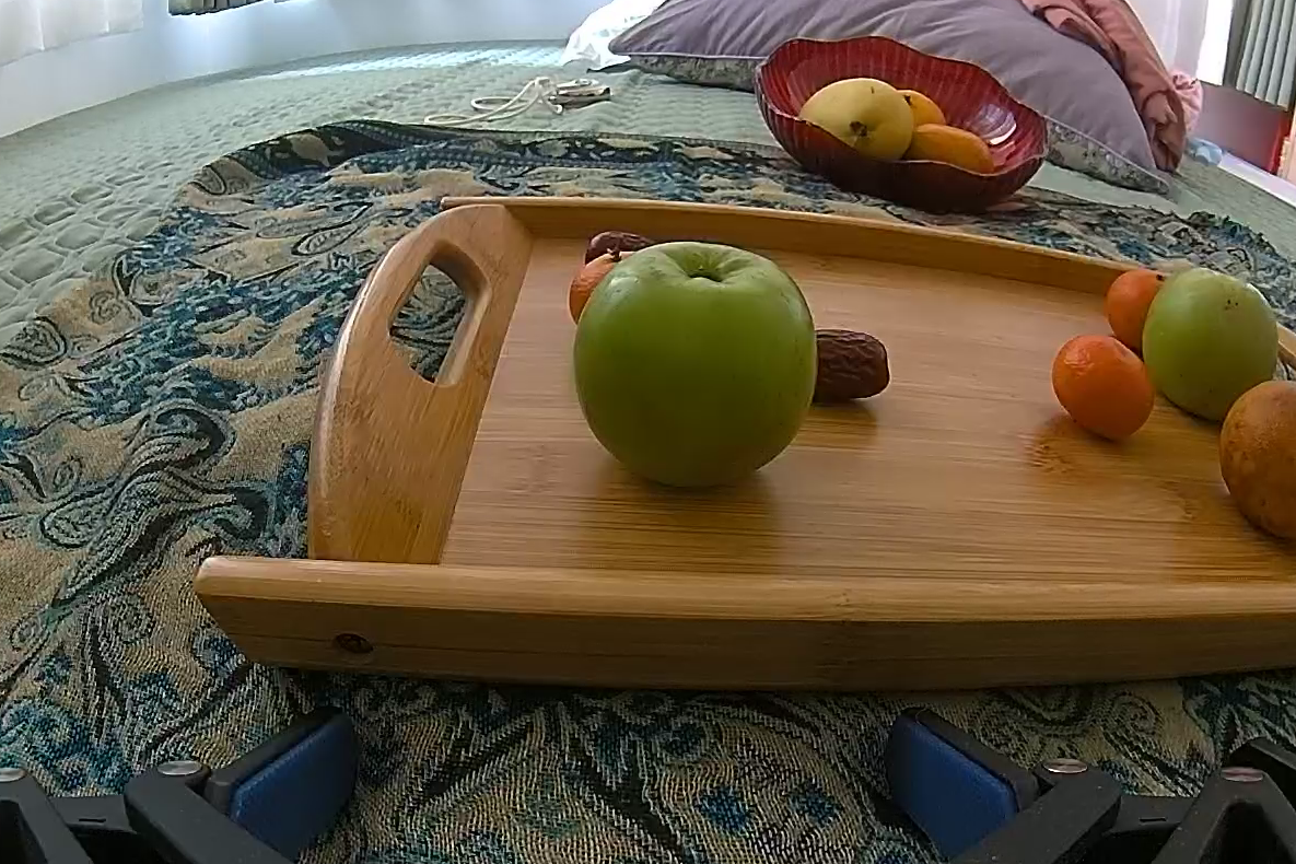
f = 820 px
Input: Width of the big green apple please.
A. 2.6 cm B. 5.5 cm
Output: B. 5.5 cm
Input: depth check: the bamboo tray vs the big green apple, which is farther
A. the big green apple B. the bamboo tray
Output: A. the big green apple
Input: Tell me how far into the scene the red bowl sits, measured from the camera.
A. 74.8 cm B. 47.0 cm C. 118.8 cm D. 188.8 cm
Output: B. 47.0 cm
